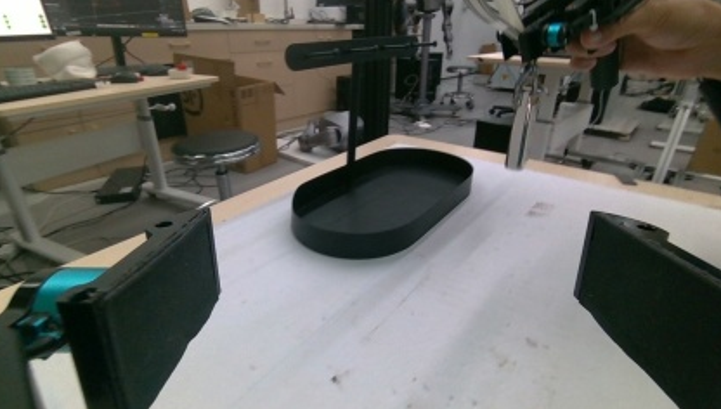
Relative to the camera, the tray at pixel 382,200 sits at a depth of 50 centimetres.
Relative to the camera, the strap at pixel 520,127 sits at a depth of 32 centimetres.
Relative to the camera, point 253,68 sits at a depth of 278 centimetres.
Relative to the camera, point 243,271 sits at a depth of 36 centimetres.
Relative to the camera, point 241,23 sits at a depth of 267 centimetres.
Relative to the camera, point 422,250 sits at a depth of 39 centimetres.
